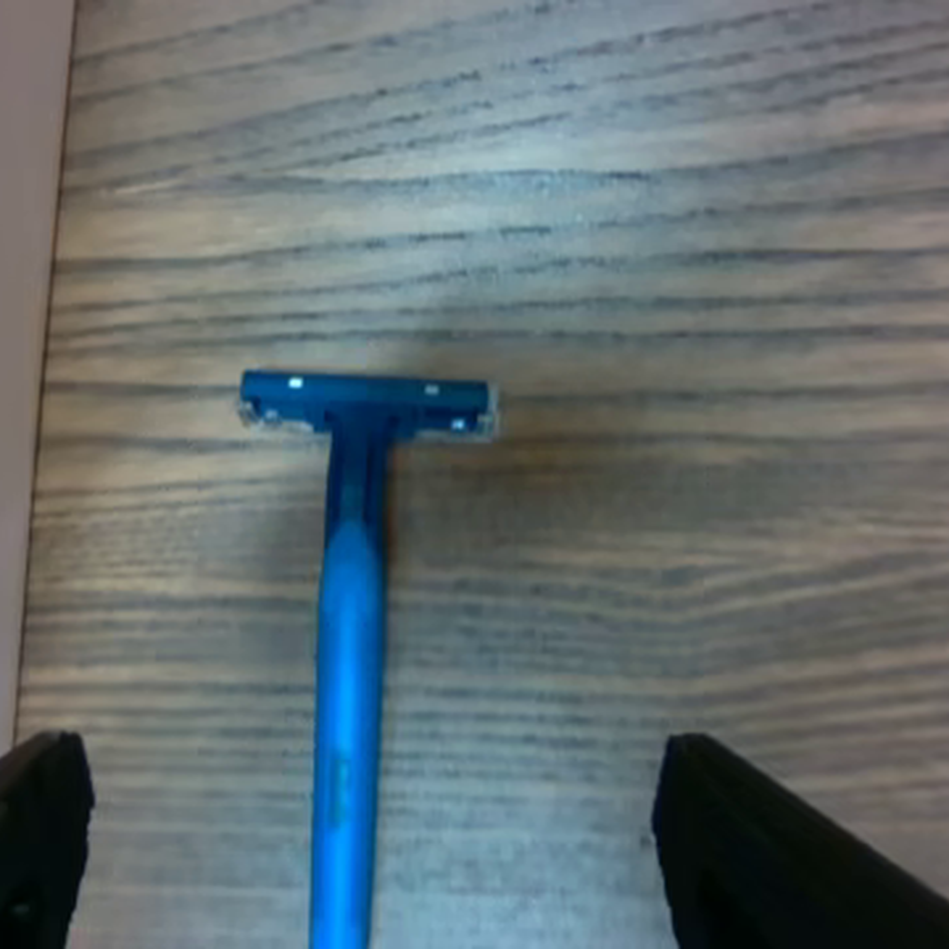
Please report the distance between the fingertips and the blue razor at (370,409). roughly 69 millimeters
